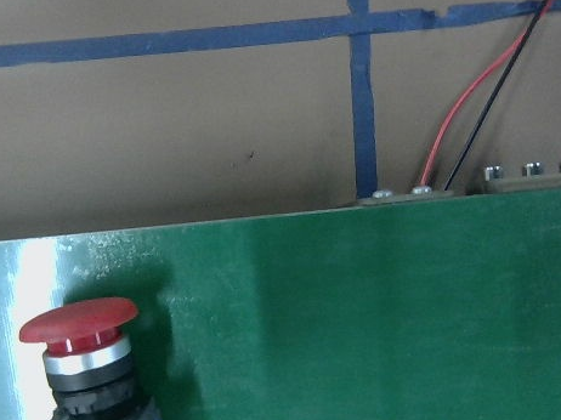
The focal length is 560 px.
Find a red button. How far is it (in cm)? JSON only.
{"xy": [80, 327], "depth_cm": 18.9}
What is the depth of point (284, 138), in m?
0.27
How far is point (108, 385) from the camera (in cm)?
19.4
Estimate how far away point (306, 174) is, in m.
0.27
